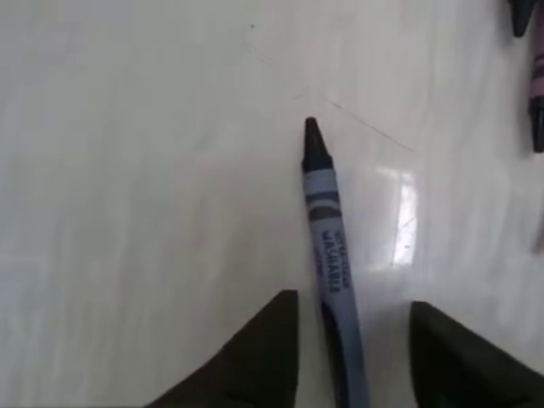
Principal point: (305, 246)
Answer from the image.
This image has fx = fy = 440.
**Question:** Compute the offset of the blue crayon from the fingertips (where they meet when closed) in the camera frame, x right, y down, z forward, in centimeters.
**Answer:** (-0.8, -3.6, -0.9)

